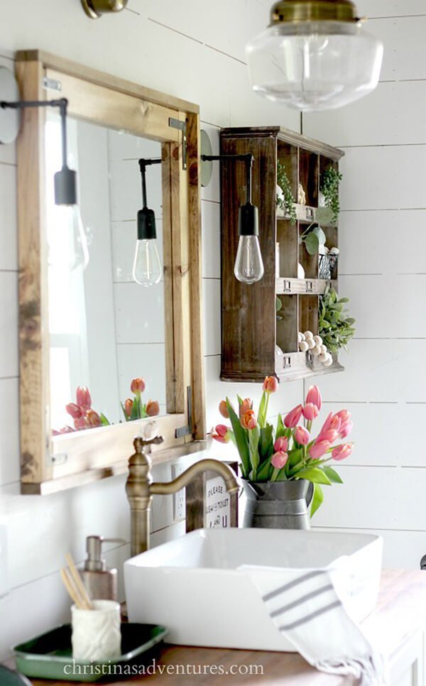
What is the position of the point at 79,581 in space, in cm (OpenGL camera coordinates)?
(-21, -38, -159)

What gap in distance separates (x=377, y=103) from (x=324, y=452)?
4.52 ft

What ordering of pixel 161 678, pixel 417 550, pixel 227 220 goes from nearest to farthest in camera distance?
pixel 161 678, pixel 227 220, pixel 417 550

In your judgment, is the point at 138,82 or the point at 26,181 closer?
the point at 26,181

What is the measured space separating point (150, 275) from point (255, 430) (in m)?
0.46

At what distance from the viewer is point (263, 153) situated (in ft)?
8.39

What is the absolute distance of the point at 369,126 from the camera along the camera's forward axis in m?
3.19

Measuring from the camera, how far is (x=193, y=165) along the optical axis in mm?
2275

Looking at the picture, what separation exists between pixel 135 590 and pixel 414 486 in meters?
1.61

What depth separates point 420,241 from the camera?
3158 millimetres

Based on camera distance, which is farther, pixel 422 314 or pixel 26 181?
pixel 422 314

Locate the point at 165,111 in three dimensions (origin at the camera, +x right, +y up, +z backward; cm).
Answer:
(-10, 50, -216)

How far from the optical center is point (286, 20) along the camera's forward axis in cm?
147

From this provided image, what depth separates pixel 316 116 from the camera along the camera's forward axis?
3209 mm

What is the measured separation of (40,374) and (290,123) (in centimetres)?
165

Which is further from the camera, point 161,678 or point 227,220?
point 227,220

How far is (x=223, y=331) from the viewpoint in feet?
8.54

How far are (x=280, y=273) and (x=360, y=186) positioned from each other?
618 millimetres

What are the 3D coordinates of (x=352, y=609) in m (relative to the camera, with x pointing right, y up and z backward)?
(0.25, -0.47, -1.75)

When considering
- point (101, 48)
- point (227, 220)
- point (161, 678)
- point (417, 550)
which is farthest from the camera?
point (417, 550)

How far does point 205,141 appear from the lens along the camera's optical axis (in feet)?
8.00

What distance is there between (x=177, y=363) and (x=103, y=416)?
0.32 m

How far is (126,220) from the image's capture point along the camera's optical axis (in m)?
2.06
